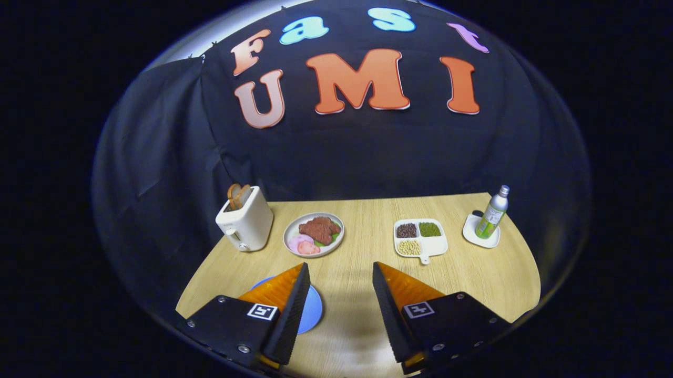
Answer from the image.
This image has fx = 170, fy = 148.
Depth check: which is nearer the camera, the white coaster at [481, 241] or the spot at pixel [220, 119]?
the white coaster at [481, 241]
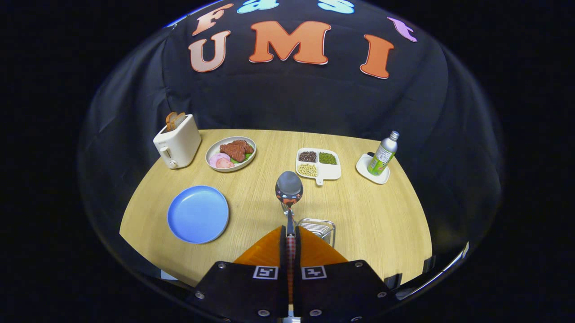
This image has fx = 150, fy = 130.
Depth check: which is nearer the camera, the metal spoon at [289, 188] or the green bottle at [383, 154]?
the metal spoon
